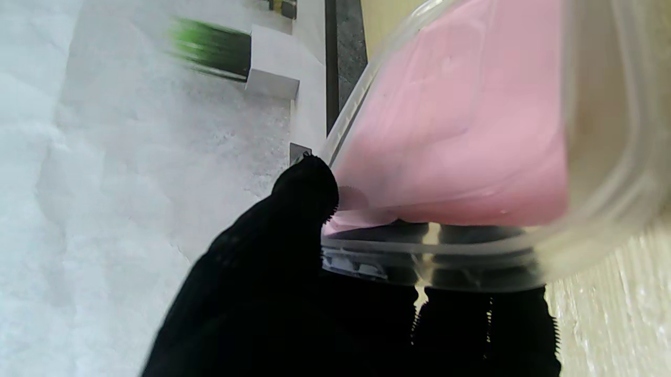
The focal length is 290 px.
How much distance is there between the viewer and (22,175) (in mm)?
337

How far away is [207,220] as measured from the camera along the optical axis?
41.4cm

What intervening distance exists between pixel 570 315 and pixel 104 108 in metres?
0.55

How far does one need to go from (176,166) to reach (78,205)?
0.394 feet

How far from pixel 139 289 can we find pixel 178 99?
27.3 cm

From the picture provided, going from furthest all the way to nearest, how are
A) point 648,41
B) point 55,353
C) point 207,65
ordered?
point 207,65 > point 55,353 > point 648,41

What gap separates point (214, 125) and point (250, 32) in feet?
0.60

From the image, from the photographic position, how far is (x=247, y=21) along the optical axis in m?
0.49

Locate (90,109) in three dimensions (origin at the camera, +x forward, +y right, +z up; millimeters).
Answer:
(381, -341, 110)

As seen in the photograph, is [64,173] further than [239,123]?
No

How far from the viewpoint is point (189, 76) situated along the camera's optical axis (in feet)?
1.45

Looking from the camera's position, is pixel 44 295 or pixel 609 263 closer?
pixel 609 263

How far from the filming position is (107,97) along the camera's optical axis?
392 millimetres

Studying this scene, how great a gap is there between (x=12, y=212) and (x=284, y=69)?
40.9cm

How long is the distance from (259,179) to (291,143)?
8.3cm

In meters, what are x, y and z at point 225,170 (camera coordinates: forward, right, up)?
(0.439, -0.181, 0.032)

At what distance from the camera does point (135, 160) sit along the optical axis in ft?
1.28

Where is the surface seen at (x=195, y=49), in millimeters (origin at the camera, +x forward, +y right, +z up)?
(448, -234, 224)

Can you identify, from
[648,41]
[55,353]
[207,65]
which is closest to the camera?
[648,41]

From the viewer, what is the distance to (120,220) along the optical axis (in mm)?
370

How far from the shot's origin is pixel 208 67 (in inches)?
17.79

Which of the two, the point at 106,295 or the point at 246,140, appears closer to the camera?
the point at 106,295

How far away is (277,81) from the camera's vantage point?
486 millimetres
